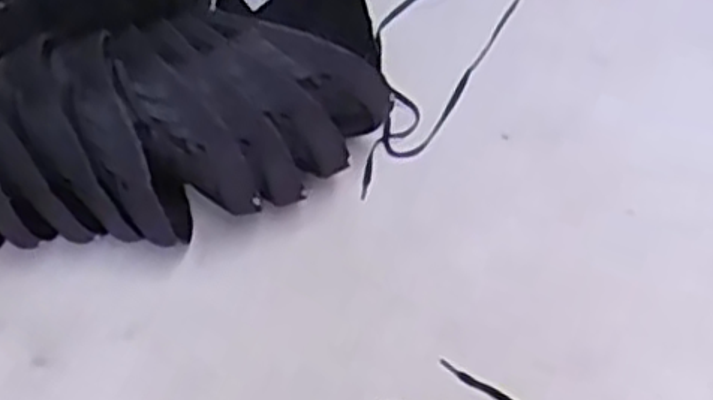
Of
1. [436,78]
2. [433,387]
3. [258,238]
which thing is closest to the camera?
[433,387]

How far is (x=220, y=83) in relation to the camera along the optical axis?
0.927 metres

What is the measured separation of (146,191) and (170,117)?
0.252 ft

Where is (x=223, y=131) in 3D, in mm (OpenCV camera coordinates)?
(-131, -68, 921)

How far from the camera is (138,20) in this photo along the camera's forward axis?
3.337 feet

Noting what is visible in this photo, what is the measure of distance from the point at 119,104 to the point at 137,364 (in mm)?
255

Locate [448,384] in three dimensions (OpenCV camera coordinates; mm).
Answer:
(83, 166, 856)

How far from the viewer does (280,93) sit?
937 millimetres

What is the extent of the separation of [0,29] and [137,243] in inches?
11.96

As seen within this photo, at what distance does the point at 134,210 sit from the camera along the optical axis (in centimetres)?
92.2

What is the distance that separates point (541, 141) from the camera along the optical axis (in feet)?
3.386

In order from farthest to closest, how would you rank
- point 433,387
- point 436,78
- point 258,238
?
1. point 436,78
2. point 258,238
3. point 433,387

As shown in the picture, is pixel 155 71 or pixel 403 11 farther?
pixel 403 11

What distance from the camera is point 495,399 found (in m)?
0.844

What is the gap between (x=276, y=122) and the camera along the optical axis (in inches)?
36.90

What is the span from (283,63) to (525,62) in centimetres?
33.2

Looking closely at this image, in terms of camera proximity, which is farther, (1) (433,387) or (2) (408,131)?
(2) (408,131)

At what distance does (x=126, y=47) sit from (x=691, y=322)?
0.613m

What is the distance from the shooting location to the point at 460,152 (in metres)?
1.025

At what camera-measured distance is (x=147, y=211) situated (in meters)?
0.918

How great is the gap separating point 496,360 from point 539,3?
532 millimetres

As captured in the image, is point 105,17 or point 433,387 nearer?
point 433,387

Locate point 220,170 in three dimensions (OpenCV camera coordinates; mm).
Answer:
(-135, -30, 934)
